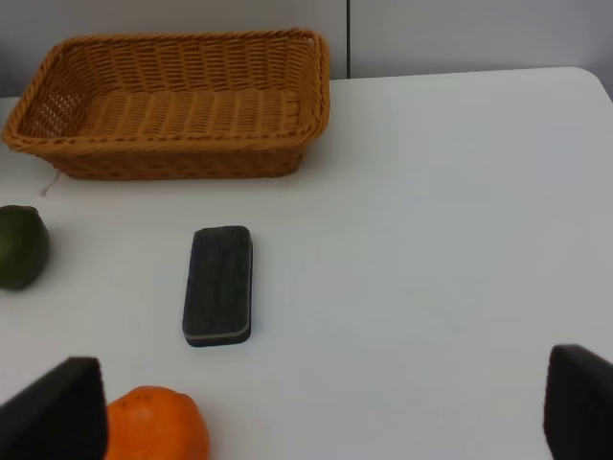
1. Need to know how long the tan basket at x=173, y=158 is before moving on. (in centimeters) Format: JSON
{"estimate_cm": 29.3}
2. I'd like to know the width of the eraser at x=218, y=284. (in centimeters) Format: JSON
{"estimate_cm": 5.0}
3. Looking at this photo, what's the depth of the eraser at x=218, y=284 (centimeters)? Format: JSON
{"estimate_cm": 45.1}
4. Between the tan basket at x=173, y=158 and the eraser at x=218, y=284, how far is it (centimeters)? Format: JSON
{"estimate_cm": 13.4}
